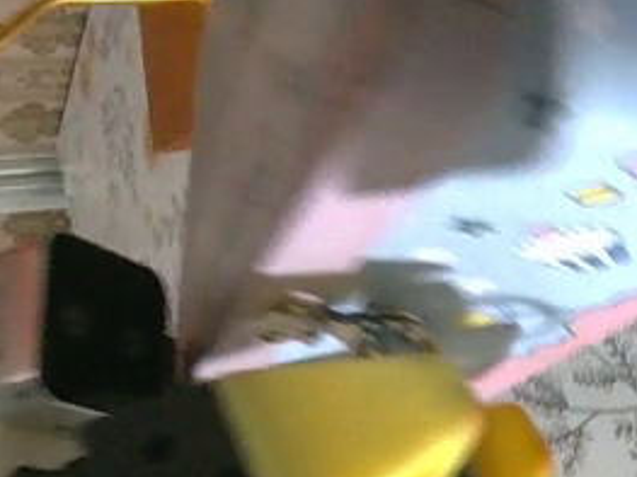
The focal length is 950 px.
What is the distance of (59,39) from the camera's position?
78.4 cm

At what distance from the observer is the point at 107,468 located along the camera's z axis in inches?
6.29

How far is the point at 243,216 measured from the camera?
175 millimetres

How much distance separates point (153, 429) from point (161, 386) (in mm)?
70

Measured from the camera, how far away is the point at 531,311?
0.165m

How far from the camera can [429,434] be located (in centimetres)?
14.6

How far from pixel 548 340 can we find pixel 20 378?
0.356 feet

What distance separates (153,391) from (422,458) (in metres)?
0.097

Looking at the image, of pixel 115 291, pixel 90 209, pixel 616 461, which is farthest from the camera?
pixel 90 209

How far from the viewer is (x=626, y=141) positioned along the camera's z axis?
131mm

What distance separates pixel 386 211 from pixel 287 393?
3.3 cm

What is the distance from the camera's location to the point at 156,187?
2.023 feet

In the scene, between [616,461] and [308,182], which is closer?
[308,182]

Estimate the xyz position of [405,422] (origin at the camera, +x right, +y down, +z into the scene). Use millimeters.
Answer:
(14, 29, 147)

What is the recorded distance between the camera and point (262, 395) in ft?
0.490

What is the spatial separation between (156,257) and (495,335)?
47.9cm

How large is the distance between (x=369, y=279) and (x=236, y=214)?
0.030 m

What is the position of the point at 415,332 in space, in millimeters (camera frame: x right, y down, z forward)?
(18, 18, 178)

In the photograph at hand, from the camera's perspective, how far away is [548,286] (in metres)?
0.159

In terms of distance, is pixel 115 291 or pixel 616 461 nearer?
pixel 115 291

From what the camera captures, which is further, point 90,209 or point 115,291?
point 90,209

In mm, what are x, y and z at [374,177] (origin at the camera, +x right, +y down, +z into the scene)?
(8, -8, 140)

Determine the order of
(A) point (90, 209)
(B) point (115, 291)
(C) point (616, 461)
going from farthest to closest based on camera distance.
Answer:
(A) point (90, 209), (C) point (616, 461), (B) point (115, 291)
